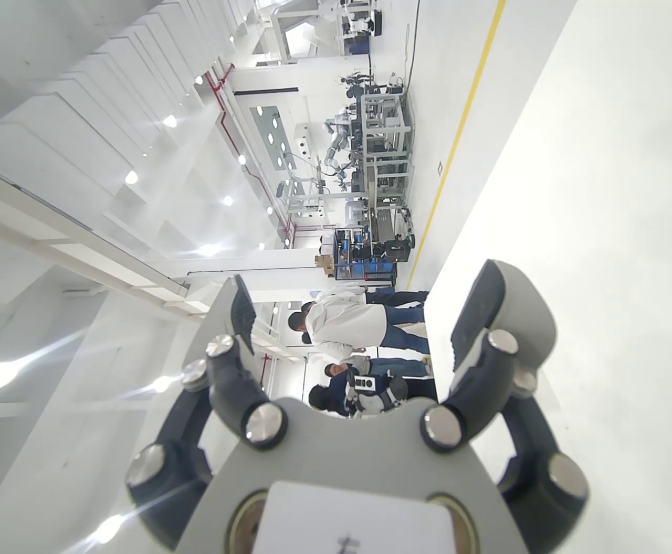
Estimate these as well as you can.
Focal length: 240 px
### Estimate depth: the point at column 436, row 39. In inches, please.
Close to 98 inches.

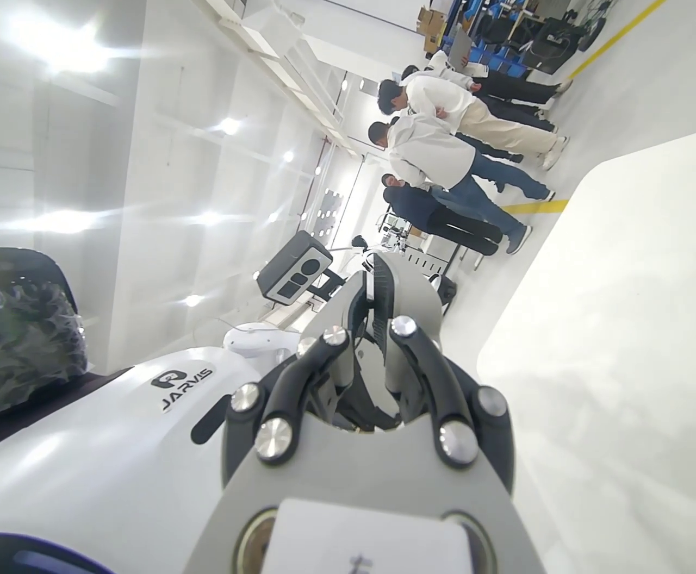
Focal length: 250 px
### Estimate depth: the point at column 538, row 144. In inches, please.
Close to 84 inches.

